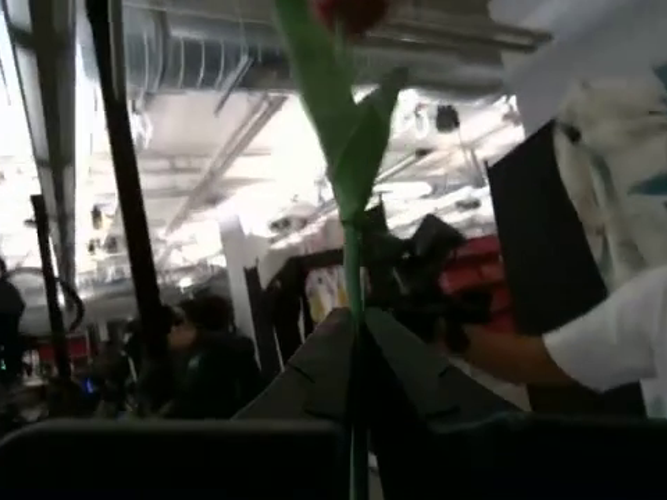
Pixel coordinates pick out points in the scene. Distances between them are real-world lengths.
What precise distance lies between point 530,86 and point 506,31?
43.1 centimetres

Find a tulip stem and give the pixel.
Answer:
[349,209]

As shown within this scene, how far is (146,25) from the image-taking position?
2.33m

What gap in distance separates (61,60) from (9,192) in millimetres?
2345

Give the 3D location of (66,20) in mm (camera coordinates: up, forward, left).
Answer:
(1088, 2072, 1266)

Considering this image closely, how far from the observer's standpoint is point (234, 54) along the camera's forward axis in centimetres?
268.3

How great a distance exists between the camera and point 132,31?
7.635ft

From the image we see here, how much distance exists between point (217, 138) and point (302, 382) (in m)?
4.53

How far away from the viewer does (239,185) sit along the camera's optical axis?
15.539ft

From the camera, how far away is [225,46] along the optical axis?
2.60m

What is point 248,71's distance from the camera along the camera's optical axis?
9.292ft

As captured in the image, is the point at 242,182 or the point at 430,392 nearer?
the point at 430,392

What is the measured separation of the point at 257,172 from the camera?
4.67 metres

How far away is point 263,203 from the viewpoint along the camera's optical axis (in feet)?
15.16

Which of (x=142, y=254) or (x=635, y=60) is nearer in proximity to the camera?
(x=142, y=254)

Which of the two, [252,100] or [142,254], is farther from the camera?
[252,100]

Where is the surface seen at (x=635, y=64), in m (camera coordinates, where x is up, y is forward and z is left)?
(1.046, 2.578, -1.703)

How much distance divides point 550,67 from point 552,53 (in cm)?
8.6
